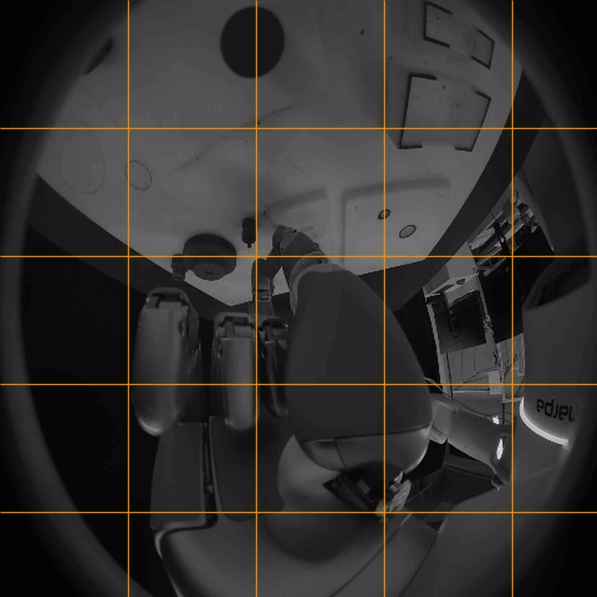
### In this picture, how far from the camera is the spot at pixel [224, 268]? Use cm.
17.5 centimeters

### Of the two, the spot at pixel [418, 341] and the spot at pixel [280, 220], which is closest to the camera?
the spot at pixel [280, 220]

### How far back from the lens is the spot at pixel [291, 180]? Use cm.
11.7 centimeters

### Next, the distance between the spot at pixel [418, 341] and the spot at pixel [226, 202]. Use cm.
147.8 centimeters

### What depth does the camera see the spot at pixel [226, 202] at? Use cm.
12.3 centimeters

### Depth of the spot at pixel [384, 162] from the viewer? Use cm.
10.3 centimeters

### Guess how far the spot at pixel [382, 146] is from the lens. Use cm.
9.2 centimeters

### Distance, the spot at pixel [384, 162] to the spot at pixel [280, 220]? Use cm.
9.7 centimeters

